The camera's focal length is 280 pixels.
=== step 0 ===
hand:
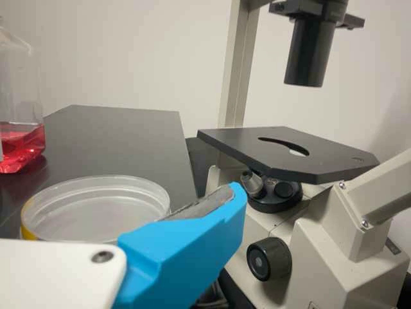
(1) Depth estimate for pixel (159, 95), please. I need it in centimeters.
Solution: I'd estimate 100.9 cm.
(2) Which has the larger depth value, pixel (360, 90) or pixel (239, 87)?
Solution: Pixel (360, 90) is deeper.
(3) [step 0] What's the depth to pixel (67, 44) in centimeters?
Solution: Its depth is about 92.1 cm.
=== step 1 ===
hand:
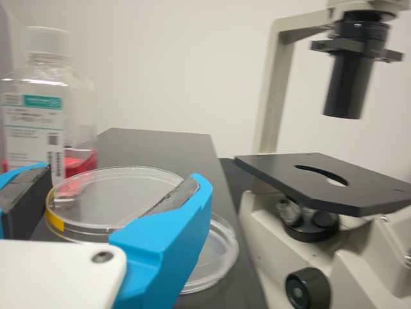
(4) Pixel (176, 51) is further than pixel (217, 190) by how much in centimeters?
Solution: Roughly 63.1 cm.
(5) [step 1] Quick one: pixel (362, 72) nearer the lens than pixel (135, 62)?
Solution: Yes
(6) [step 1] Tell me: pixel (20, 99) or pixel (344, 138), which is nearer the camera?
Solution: Going with pixel (20, 99).
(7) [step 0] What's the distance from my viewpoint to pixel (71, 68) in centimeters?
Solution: Maybe 94.6 cm.
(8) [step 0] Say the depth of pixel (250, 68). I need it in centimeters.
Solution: About 46.4 cm.
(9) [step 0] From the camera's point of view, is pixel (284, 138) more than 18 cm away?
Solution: Yes
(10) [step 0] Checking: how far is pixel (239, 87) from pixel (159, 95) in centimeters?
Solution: Somewhere around 59.8 cm.
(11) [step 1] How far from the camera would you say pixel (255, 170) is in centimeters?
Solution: Looks like 37.5 cm.
